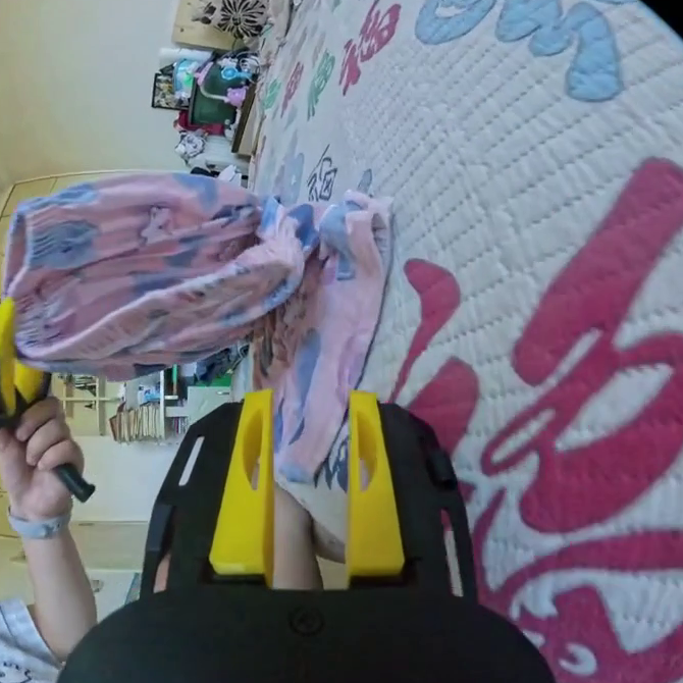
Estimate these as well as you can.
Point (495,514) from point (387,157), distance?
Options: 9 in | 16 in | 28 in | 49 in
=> 9 in
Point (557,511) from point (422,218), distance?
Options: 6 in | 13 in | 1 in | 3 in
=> 6 in
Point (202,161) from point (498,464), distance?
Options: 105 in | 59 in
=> 105 in
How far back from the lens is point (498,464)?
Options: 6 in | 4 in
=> 4 in
